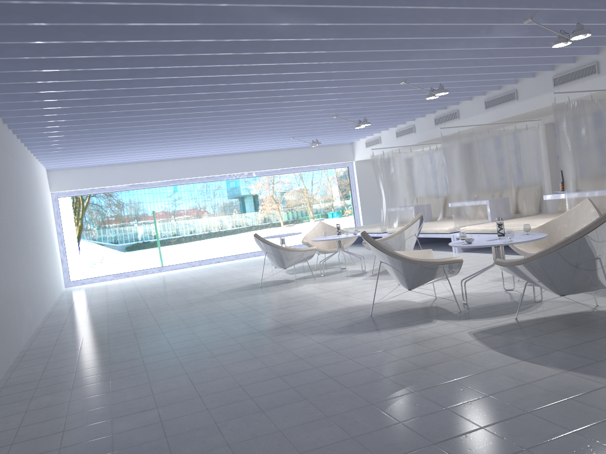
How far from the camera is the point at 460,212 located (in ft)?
27.2

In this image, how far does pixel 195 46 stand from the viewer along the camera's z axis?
4478 millimetres

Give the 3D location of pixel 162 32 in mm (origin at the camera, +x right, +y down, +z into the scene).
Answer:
(-1082, -1502, 4041)

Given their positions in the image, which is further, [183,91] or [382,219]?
[382,219]

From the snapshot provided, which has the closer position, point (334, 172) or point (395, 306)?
point (395, 306)

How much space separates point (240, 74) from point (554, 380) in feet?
13.2

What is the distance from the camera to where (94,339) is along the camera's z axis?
17.2 feet

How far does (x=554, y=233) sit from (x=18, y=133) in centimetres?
655

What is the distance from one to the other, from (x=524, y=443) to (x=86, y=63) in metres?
4.29

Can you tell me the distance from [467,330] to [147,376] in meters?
2.30

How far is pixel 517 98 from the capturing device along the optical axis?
313 inches

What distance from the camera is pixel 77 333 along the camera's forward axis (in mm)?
5660

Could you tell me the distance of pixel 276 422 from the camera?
2596 millimetres

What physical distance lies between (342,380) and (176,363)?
1470mm

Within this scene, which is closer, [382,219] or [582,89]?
[582,89]

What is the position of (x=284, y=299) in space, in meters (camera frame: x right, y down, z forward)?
(-0.22, 0.84, 6.10)

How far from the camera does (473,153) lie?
8.39m

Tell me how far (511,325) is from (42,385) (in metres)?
3.43

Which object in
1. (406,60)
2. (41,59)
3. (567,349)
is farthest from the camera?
(406,60)

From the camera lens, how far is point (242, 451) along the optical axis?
234cm

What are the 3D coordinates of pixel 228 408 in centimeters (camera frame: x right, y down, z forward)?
(-41, 100, 287)

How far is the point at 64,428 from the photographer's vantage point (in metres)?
2.90

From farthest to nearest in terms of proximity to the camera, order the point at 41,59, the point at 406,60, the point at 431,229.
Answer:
the point at 431,229 → the point at 406,60 → the point at 41,59
